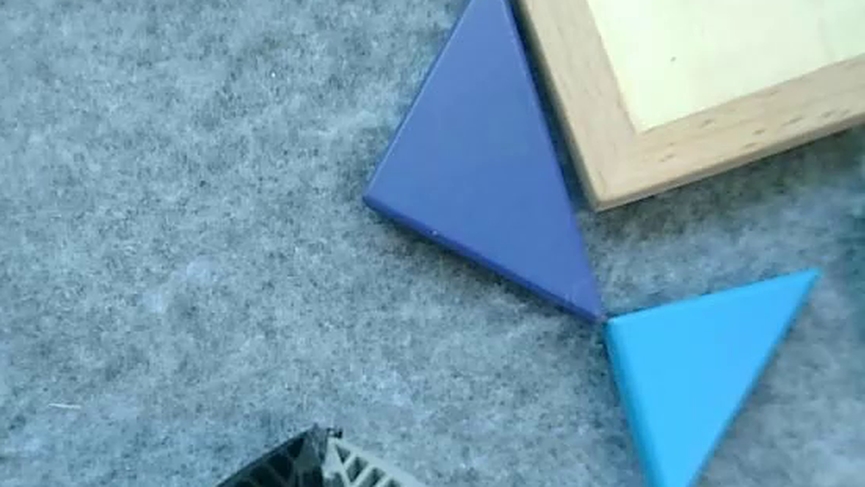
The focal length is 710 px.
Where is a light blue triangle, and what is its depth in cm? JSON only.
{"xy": [691, 376], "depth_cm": 11.4}
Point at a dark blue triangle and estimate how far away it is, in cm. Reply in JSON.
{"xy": [490, 170], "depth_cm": 12.2}
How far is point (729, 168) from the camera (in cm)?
11.6
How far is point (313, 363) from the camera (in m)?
0.13
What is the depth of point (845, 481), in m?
0.12
